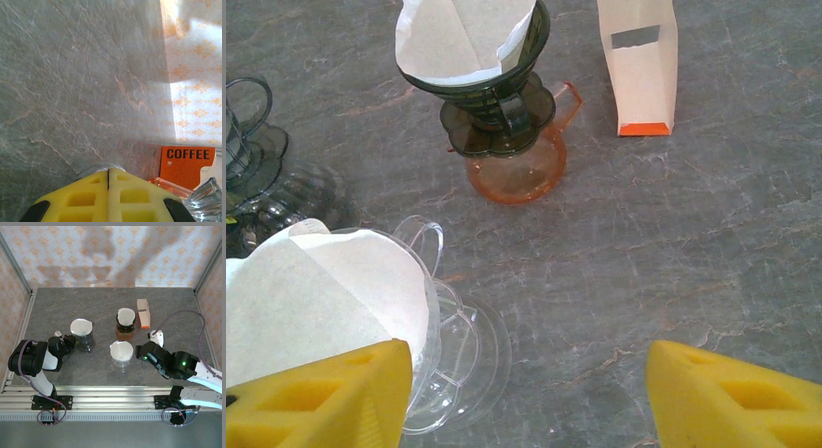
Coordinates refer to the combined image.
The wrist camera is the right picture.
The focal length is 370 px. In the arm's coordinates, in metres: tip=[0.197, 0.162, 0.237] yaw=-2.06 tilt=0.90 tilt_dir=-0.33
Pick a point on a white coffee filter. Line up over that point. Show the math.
White coffee filter: pixel (319, 294)
Spot straight below the gripper: (583, 379)
Offset right in the image ≈ -0.121 m
Offset up in the image ≈ 0.036 m
Image right, in the arm's axes = (cos(yaw), sin(yaw)) = (cos(-2.06), sin(-2.06)) = (-0.470, -0.883)
Image up, in the arm's axes = (-sin(yaw), cos(yaw)) = (0.883, -0.470)
Move = offset right * image right + offset up * image up = -0.121 * (-0.470, -0.883) + 0.036 * (0.883, -0.470) = (0.089, 0.090) m
Target = tip + move = (0.197, 0.162) + (0.089, 0.090) = (0.286, 0.252) m
Distance to move = sqrt(0.089^2 + 0.090^2) = 0.127 m
Lined up already (within 0.02 m)? 0.127 >= 0.02, so no
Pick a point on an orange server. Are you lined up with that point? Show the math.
Orange server: pixel (517, 172)
Spot straight below the gripper: (583, 379)
Offset right in the image ≈ -0.054 m
Offset up in the image ≈ 0.192 m
Image right, in the arm's axes = (cos(yaw), sin(yaw)) = (cos(-2.06), sin(-2.06)) = (-0.470, -0.883)
Image up, in the arm's axes = (-sin(yaw), cos(yaw)) = (0.883, -0.470)
Move = offset right * image right + offset up * image up = -0.054 * (-0.470, -0.883) + 0.192 * (0.883, -0.470) = (0.195, -0.043) m
Target = tip + move = (0.197, 0.162) + (0.195, -0.043) = (0.392, 0.119) m
Distance to move = sqrt(0.195^2 + (-0.043)^2) = 0.200 m
Lined up (within 0.02 m)? 0.200 >= 0.02, so no
